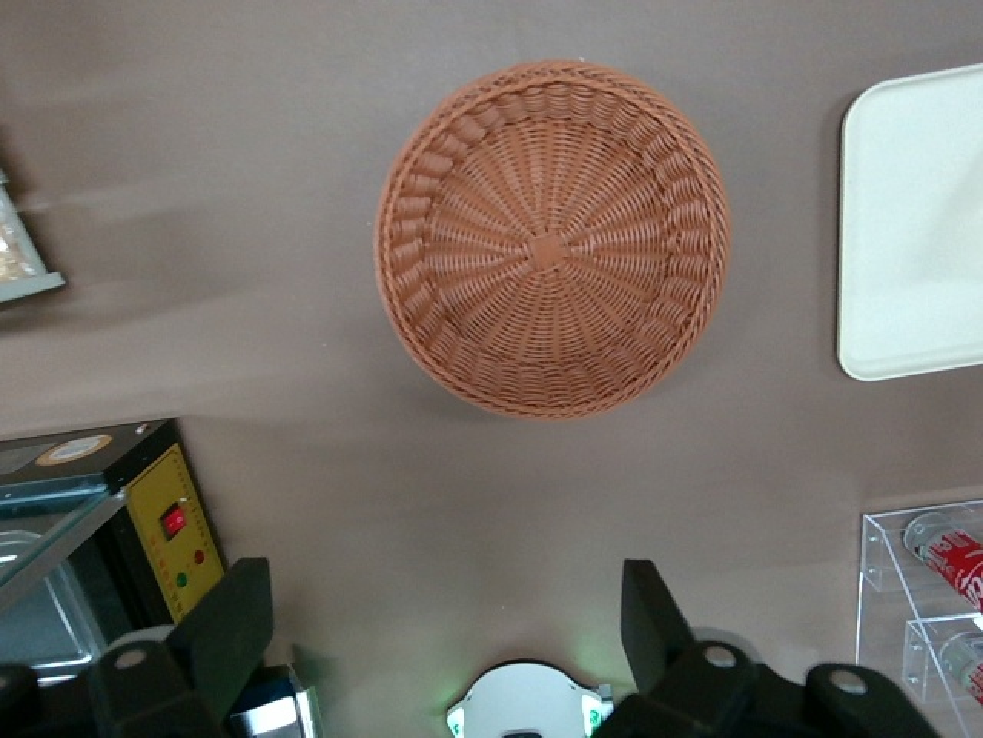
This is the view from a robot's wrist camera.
Prompt: how much further does the gripper need to advance to be level with the basket @ (553, 239)
Tell me briefly.
Response: 15.5 in along the approach axis.

Prompt: In this wrist-cam shot, is the basket @ (553, 239) right of the fingers? (yes/no)
Response: yes

